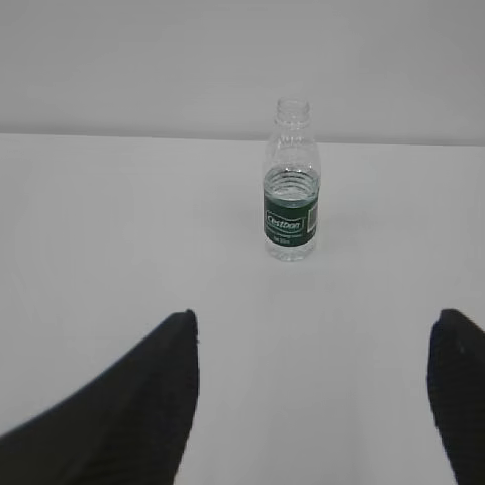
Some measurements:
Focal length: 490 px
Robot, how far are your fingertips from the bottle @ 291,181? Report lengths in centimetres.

36.8 centimetres.

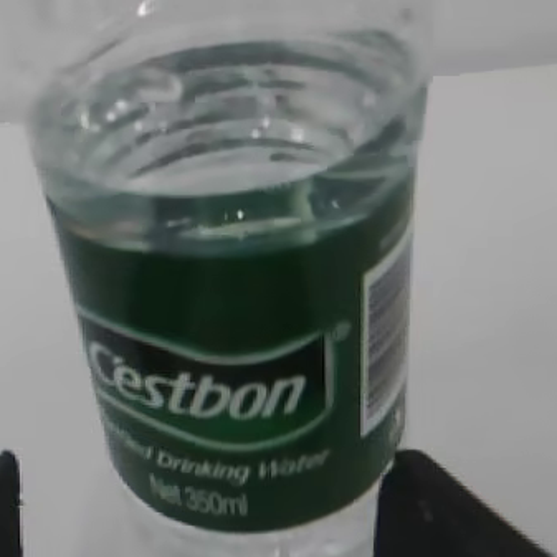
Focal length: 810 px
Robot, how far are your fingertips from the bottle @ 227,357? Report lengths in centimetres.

2.1 centimetres.

